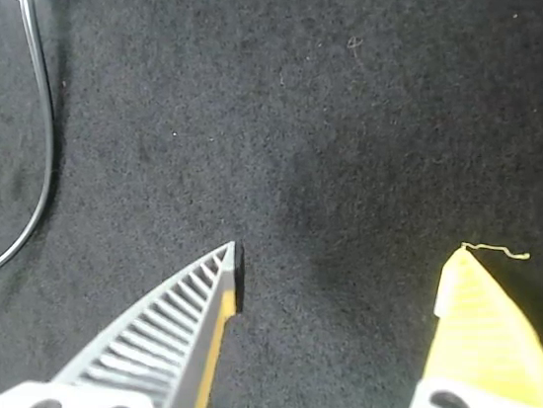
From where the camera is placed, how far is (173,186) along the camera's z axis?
0.182m

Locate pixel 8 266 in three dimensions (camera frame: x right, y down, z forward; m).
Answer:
(-0.134, 0.032, 0.228)

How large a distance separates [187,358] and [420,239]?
8.7 cm

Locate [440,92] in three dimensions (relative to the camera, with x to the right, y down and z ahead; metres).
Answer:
(0.053, -0.035, 0.140)

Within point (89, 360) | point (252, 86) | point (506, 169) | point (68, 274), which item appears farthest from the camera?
point (68, 274)

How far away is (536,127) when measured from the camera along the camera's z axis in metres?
0.130

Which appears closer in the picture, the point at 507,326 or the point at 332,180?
the point at 507,326

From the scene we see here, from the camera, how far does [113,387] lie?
0.270ft

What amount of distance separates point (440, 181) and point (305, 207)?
4.6 cm

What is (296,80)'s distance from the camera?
0.526 ft

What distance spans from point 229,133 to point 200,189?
2.5cm

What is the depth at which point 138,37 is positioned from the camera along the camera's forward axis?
0.622 feet

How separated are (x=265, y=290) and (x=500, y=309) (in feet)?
0.274

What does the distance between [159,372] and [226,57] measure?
0.405ft

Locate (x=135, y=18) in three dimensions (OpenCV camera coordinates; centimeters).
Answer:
(-5.8, -7.9, 19.0)

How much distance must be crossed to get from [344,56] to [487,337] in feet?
0.328

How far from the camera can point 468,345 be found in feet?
0.311

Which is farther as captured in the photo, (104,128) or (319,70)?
(104,128)

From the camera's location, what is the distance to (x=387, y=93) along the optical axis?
14.7 cm

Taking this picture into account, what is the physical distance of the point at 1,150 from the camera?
23.0 centimetres

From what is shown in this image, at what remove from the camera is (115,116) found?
0.643 ft

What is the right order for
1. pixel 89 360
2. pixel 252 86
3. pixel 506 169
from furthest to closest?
1. pixel 252 86
2. pixel 506 169
3. pixel 89 360

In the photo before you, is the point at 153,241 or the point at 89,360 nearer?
the point at 89,360
